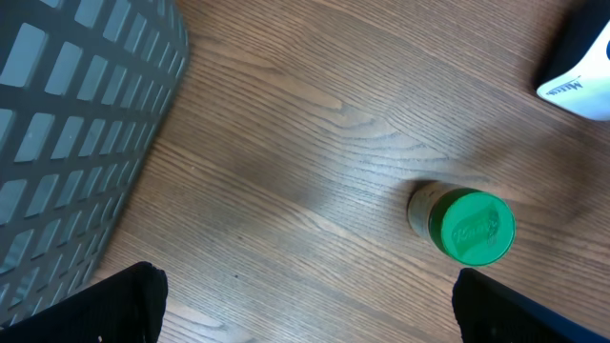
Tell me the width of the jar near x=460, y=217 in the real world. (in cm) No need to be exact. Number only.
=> 6
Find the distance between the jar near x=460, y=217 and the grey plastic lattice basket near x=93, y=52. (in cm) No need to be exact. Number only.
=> 28
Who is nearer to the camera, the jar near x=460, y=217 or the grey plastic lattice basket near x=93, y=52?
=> grey plastic lattice basket
